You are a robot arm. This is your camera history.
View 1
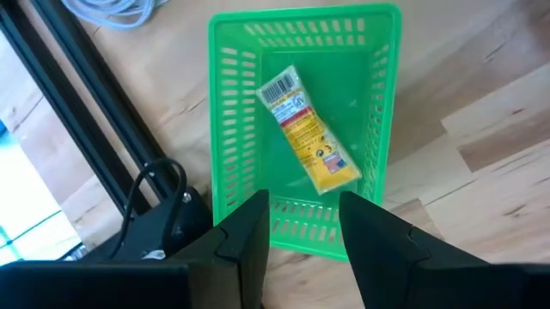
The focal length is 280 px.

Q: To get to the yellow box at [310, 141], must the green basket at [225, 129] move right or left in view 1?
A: right
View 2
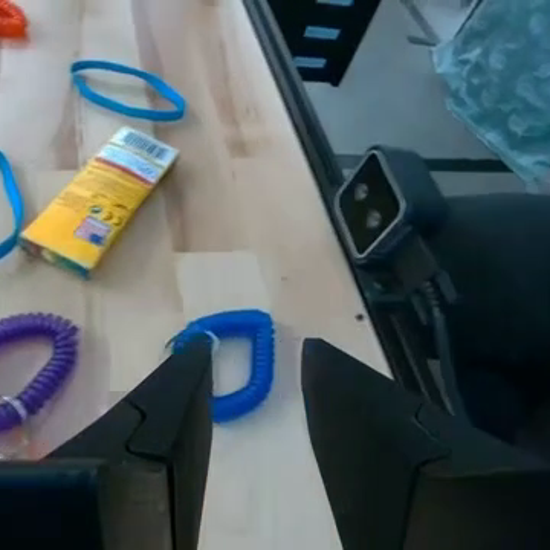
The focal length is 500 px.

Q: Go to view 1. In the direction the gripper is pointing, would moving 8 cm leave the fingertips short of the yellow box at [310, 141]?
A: Yep
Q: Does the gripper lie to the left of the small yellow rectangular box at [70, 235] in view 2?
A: Nope
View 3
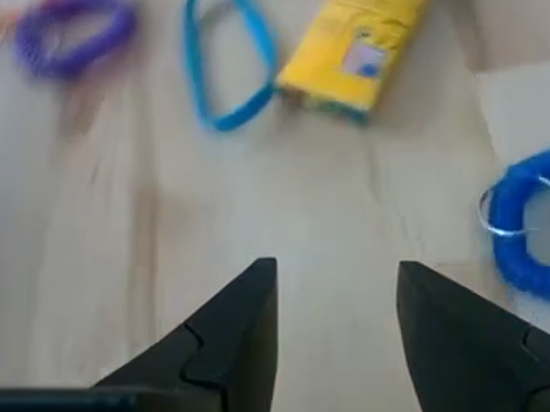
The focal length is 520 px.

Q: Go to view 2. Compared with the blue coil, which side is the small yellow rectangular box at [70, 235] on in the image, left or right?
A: left
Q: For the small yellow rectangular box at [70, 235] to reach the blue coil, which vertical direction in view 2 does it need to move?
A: down
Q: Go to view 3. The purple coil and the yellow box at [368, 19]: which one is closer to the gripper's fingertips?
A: yellow box
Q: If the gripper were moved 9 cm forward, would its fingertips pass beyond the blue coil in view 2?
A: Nope
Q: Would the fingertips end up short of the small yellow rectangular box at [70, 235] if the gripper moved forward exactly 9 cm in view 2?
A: Yep
